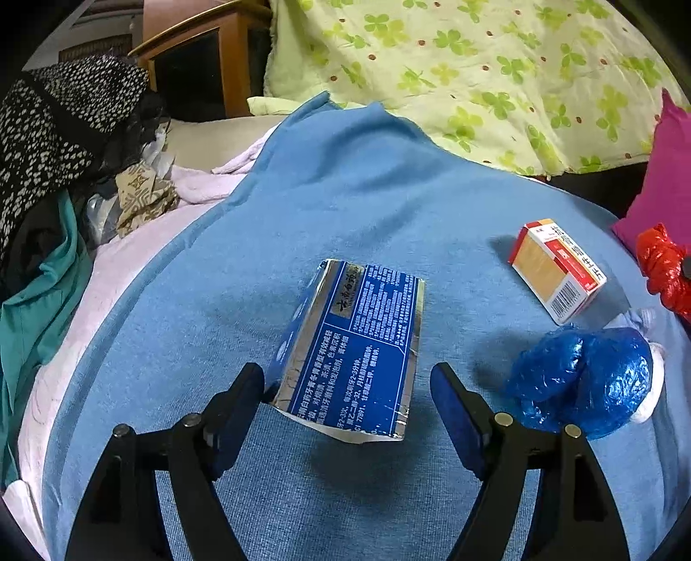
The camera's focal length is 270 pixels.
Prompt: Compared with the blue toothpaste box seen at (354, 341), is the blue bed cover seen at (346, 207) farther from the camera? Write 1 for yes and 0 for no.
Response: 1

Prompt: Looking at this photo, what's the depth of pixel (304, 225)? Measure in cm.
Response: Roughly 25.6 cm from the viewpoint.

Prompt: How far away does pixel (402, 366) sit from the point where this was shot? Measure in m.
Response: I'd estimate 0.114 m.

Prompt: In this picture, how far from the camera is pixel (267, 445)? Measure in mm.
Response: Around 118 mm.

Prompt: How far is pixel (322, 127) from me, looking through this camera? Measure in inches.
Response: 13.4 in from the camera.

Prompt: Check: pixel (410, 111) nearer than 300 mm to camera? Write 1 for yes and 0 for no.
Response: 0

